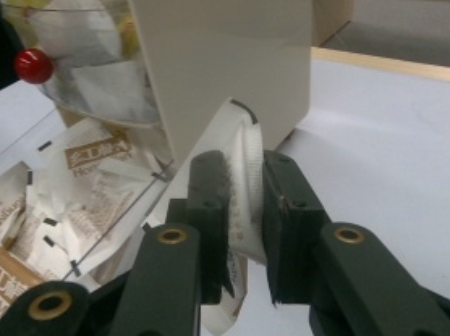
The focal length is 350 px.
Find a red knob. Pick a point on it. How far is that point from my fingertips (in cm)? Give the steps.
Where the fingertips would meet: pixel (234, 175), depth ≈ 11.2 cm
Red knob: pixel (34, 68), depth ≈ 16.8 cm
Forward = object depth - fingertip depth = 16.8 - 11.2 = 5.6 cm
Right of the fingertips ≈ -9.1 cm
Down from the fingertips ≈ -4.8 cm
Total distance = √(forward² + right² + down²) = √(5.6² + (-9.1)² + (-4.8)²) = 11.7 cm
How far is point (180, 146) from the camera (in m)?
0.181
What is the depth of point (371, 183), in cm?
25.6
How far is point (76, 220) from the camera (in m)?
0.188
